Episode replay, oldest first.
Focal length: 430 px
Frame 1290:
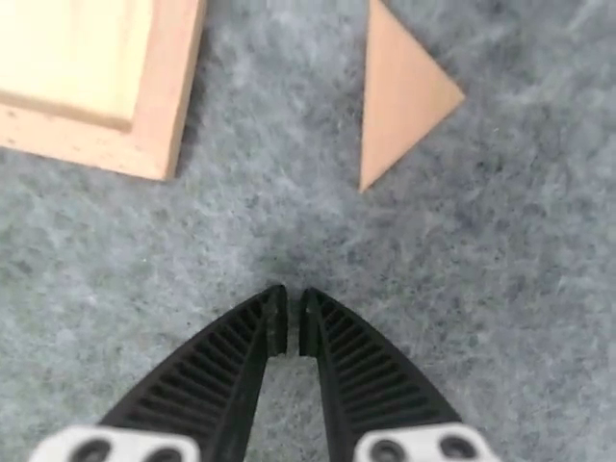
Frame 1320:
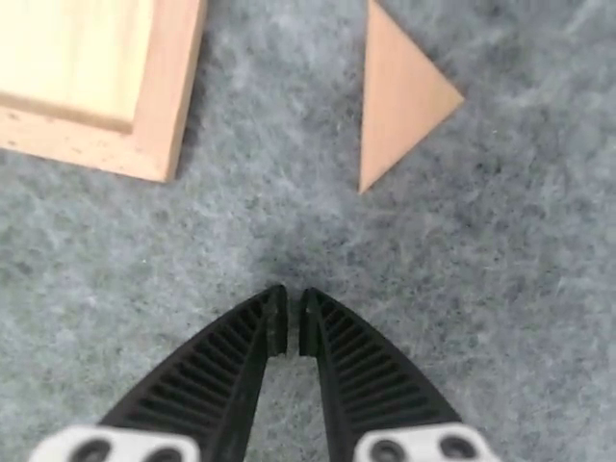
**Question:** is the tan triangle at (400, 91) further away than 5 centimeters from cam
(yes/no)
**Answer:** yes

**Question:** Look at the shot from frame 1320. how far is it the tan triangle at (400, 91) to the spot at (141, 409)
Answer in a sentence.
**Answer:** As the crow flies, the tan triangle at (400, 91) to the spot at (141, 409) is 9.1 centimeters.

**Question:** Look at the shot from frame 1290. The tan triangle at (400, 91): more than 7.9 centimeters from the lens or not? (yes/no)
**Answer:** yes

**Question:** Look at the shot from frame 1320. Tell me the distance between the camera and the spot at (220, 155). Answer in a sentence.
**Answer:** Measured from the camera, the spot at (220, 155) is 11.6 centimeters away.

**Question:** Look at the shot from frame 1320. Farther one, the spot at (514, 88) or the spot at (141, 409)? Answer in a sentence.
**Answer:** Between the spot at (514, 88) and the spot at (141, 409), the object deeper in the scene is the spot at (514, 88).

